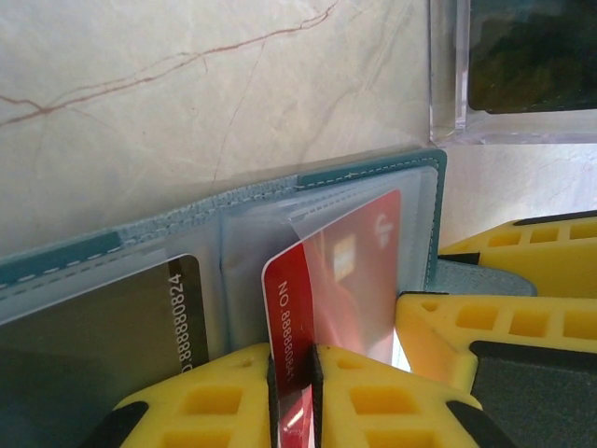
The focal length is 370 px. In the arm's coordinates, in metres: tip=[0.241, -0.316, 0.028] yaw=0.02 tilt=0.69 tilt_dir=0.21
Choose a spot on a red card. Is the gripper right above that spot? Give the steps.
Red card: at (340, 271)
Going straight down, the gripper lands at: (296, 363)
Offset right in the picture ≈ 0.014 m
Offset up in the picture ≈ 0.022 m
Picture right, in the arm's axes = (cos(yaw), sin(yaw)) = (cos(0.02), sin(0.02)) = (1.000, 0.020)
Picture up, in the arm's axes = (-sin(yaw), cos(yaw)) = (-0.020, 1.000)
Move = offset right × picture right + offset up × picture up = 0.014 × (1.000, 0.020) + 0.022 × (-0.020, 1.000) = (0.014, 0.022) m
Target = tip + move = (0.241, -0.316) + (0.014, 0.022) = (0.255, -0.294) m
Length of the move = √(0.014² + 0.022²) = 0.026 m
Lined up (within 0.02 m)? 0.026 ≥ 0.02, so no
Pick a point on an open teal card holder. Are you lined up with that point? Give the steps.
Open teal card holder: at (373, 173)
Going straight down, the gripper lands at: (296, 363)
Offset right in the picture ≈ 0.033 m
Offset up in the picture ≈ 0.043 m
Picture right, in the arm's axes = (cos(yaw), sin(yaw)) = (cos(0.02), sin(0.02)) = (1.000, 0.020)
Picture up, in the arm's axes = (-sin(yaw), cos(yaw)) = (-0.020, 1.000)
Move = offset right × picture right + offset up × picture up = 0.033 × (1.000, 0.020) + 0.043 × (-0.020, 1.000) = (0.032, 0.044) m
Target = tip + move = (0.241, -0.316) + (0.032, 0.044) = (0.273, -0.272) m
Length of the move = √(0.032² + 0.044²) = 0.054 m
Lined up (within 0.02 m)? 0.054 ≥ 0.02, so no
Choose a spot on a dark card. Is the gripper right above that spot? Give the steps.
Dark card: at (103, 345)
Going straight down, the gripper lands at: (296, 363)
Offset right in the picture ≈ -0.041 m
Offset up in the picture ≈ 0.023 m
Picture right, in the arm's axes = (cos(yaw), sin(yaw)) = (cos(0.02), sin(0.02)) = (1.000, 0.020)
Picture up, in the arm's axes = (-sin(yaw), cos(yaw)) = (-0.020, 1.000)
Move = offset right × picture right + offset up × picture up = -0.041 × (1.000, 0.020) + 0.023 × (-0.020, 1.000) = (-0.041, 0.022) m
Target = tip + move = (0.241, -0.316) + (-0.041, 0.022) = (0.200, -0.294) m
Length of the move = √((-0.041)² + 0.022²) = 0.047 m
Lined up (within 0.02 m)? 0.047 ≥ 0.02, so no
